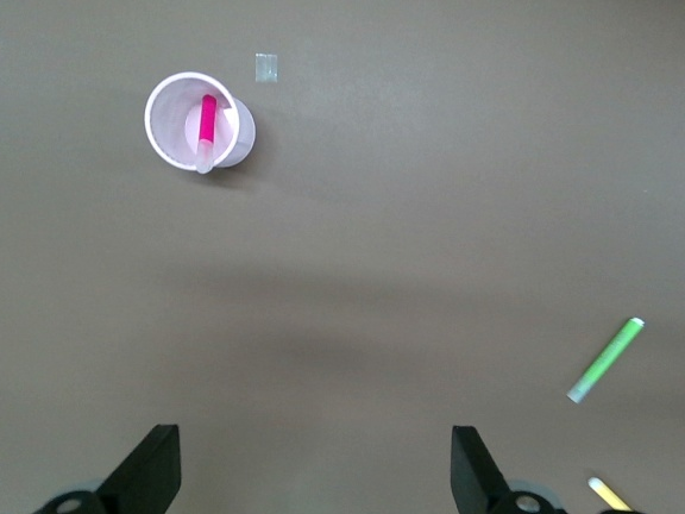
**More than 90 cm between the camera and the cup at pixel <171, 132>? Write 1 for yes and 0 for no.**
0

**In this picture, how far from the camera is the point at <281, 463>, in centimetres? Just the number.**
61.5

**Now find how far the point at <90, 196> is from the cup at pixel <171, 132>. (in centimetres) Just the number.**
14.0

**Range to the point at <90, 196>, in centimetres? Just the number.**
55.3

